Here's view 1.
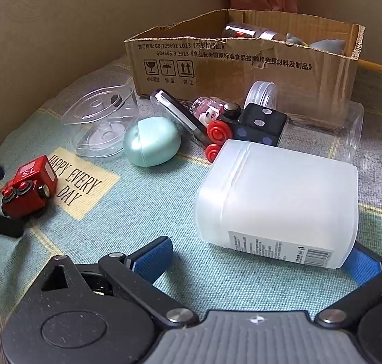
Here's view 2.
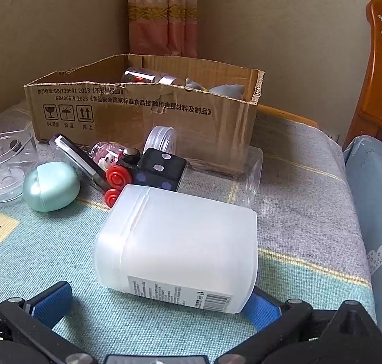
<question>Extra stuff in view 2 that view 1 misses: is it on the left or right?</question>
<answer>Right</answer>
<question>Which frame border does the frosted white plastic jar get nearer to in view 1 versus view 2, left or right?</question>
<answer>Right</answer>
